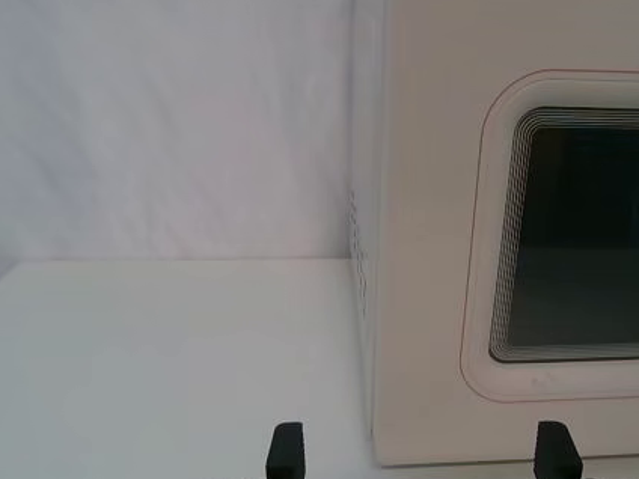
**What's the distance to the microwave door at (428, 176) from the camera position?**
It's roughly 0.238 meters from the lens.

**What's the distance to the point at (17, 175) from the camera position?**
It's roughly 0.549 meters from the lens.

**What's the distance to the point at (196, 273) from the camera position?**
It's roughly 0.554 meters from the lens.

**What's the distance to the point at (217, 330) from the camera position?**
It's roughly 0.468 meters from the lens.

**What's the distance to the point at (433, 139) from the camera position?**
It's roughly 0.232 meters from the lens.

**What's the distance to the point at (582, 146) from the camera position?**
It's roughly 0.239 meters from the lens.

